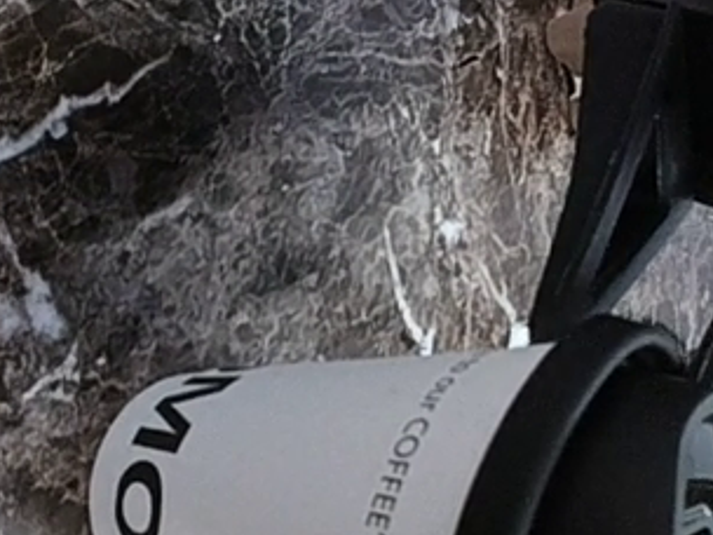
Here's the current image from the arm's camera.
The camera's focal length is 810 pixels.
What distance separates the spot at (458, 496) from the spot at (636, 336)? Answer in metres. 0.037 metres
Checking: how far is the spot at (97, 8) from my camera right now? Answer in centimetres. 17.5 centimetres
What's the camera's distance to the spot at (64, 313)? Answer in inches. 6.7 inches
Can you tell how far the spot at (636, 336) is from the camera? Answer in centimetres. 11.8 centimetres
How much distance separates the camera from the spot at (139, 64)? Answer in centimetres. 18.5 centimetres
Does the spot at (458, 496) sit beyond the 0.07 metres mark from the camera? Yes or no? Yes
